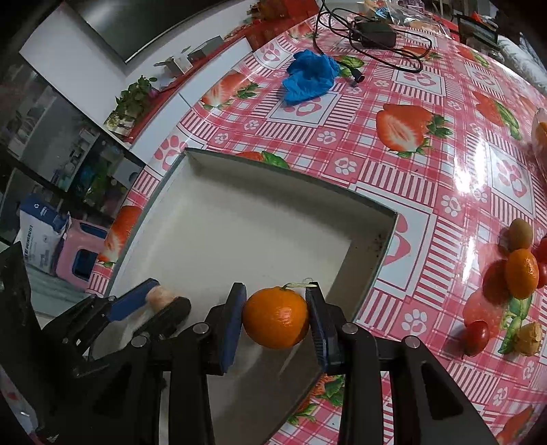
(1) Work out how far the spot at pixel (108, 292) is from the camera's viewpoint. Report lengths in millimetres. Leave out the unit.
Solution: 167
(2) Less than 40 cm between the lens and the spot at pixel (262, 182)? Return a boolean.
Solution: true
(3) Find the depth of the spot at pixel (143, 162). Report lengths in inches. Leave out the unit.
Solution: 47.1
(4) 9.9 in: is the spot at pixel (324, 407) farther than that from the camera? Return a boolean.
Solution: false
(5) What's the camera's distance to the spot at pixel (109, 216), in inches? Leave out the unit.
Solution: 44.3
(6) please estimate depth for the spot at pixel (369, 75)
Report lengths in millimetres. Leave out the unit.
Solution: 202
